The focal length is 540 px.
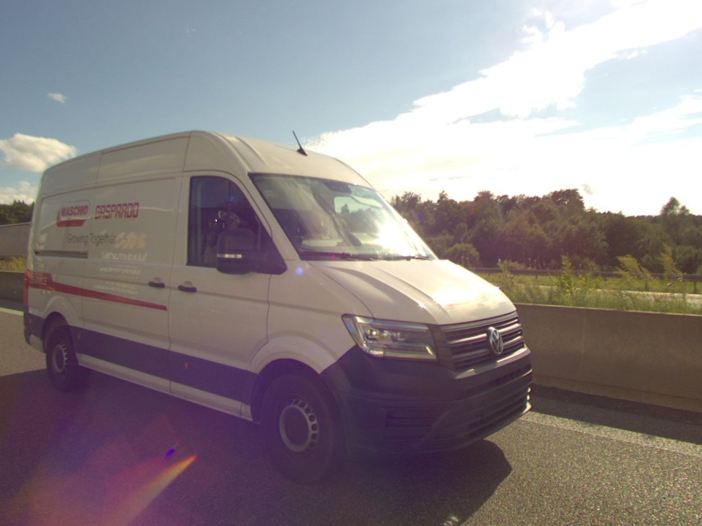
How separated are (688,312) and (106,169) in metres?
5.96

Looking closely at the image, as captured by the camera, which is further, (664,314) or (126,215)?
(664,314)

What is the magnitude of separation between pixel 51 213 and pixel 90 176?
35.7 inches

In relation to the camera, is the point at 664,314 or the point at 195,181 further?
the point at 664,314

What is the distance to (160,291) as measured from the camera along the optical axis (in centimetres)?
449

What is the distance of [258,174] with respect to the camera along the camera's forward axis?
231 inches

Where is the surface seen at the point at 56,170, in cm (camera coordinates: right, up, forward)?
(-339, 103, 610)

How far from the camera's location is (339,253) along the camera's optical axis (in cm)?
564

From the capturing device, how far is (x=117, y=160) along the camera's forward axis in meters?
5.15

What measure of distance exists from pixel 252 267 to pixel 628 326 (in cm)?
392

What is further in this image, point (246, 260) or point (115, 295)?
point (115, 295)

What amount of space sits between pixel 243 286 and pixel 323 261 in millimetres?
1052

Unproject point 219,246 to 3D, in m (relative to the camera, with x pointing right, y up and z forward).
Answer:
(-1.04, 0.13, 4.22)

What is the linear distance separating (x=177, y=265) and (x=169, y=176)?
98 centimetres

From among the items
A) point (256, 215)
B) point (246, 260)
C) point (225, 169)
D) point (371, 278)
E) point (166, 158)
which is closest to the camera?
point (246, 260)

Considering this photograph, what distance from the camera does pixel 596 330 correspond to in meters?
5.86

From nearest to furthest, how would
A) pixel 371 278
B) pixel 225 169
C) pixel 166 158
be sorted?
pixel 371 278, pixel 166 158, pixel 225 169

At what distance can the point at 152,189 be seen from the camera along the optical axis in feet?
15.4

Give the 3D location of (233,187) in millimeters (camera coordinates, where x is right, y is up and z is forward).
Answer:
(-1166, 729, 5267)

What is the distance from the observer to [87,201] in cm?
548

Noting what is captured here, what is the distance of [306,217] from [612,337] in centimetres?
344

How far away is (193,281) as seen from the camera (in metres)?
4.21

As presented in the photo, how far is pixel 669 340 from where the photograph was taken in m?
5.42
